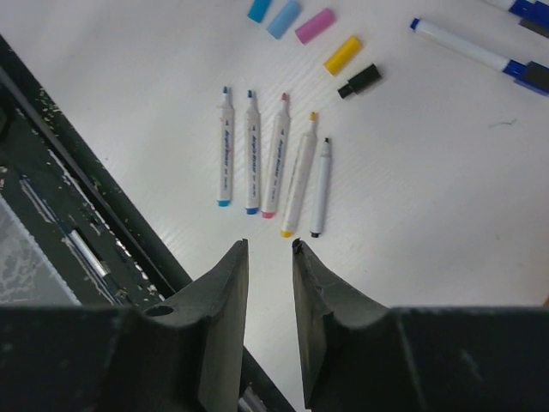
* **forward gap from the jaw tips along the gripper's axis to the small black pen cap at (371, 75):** 156 mm.
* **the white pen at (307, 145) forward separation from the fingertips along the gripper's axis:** 137 mm.
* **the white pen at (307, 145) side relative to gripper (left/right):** Right.
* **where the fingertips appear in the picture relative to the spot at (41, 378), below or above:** Above.
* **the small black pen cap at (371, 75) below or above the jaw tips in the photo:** Above.
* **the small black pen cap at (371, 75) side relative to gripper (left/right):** Right.
